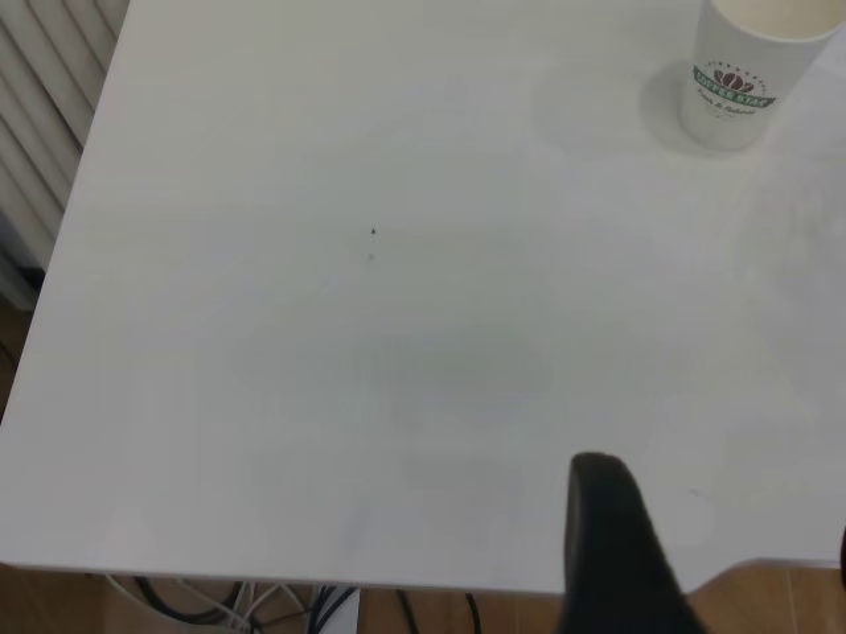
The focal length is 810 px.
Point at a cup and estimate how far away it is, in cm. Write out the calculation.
Position in the image: (744, 71)
Edges: (698, 29), (787, 94)
Apparent size = sqrt((787 - 698)**2 + (94 - 29)**2) = 110 px
True size ~ 7.0 cm
Distance from the camera = focal length * true size / apparent size = 810 * 7.0 / 110 = 51.5 cm
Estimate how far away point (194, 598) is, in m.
1.425
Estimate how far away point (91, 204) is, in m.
0.585
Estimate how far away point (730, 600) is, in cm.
149.4
